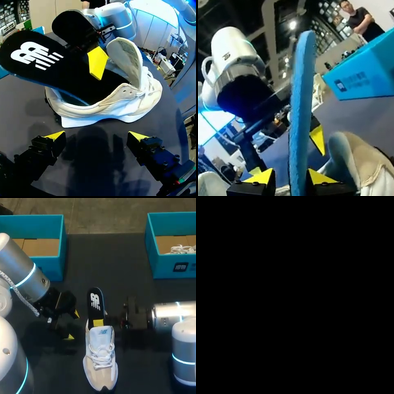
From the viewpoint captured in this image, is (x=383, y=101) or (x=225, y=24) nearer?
(x=383, y=101)

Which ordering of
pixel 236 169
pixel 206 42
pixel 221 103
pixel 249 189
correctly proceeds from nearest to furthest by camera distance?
pixel 249 189
pixel 221 103
pixel 236 169
pixel 206 42

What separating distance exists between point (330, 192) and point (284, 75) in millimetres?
7660

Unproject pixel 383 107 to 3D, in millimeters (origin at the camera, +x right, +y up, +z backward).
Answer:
(225, -16, -299)

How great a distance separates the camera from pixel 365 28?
66.27 inches

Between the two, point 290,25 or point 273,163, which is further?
point 290,25

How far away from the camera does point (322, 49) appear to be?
733.8 centimetres

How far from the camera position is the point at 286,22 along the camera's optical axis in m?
6.53

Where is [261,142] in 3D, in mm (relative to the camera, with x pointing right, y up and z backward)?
(-800, -990, -2918)

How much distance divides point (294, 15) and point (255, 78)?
7705 mm

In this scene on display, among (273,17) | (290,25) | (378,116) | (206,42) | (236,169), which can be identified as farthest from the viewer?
(290,25)

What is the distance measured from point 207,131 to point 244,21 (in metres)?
5.22

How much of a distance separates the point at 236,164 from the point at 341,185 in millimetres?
4806

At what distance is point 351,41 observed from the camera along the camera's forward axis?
20.350ft

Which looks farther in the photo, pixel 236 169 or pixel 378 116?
pixel 236 169

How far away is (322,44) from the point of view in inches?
284.97

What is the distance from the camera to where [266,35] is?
6.46 m

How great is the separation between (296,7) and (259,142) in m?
6.60

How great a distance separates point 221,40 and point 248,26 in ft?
20.50

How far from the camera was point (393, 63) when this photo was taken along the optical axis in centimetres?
29.6

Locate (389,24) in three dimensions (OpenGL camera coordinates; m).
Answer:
(3.410, 2.867, -3.606)

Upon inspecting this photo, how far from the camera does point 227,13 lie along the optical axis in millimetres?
4055

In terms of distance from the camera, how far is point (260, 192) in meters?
0.07
